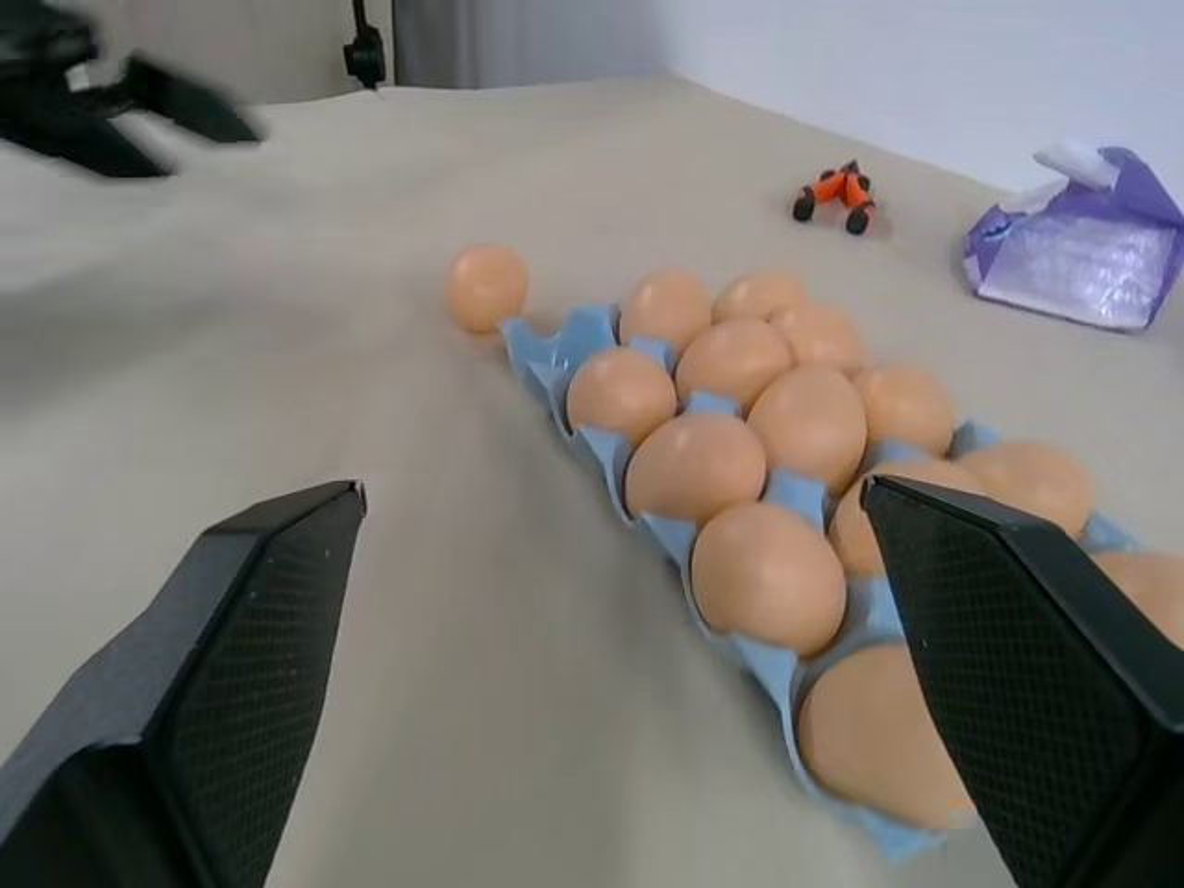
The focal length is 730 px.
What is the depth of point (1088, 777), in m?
0.060
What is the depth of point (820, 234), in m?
0.541
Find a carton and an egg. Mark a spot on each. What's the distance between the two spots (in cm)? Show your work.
Carton: pixel (555, 350), depth ≈ 31.8 cm
Egg: pixel (485, 287), depth ≈ 34.1 cm
Gap in the image plane ≈ 4.7 cm
Depth gap = 34.1 - 31.8 = 2.3 cm
Total distance = √(gap in the image plane² + depth gap²) = √(4.7² + 2.3²) = 5.2 cm
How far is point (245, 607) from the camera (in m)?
0.067
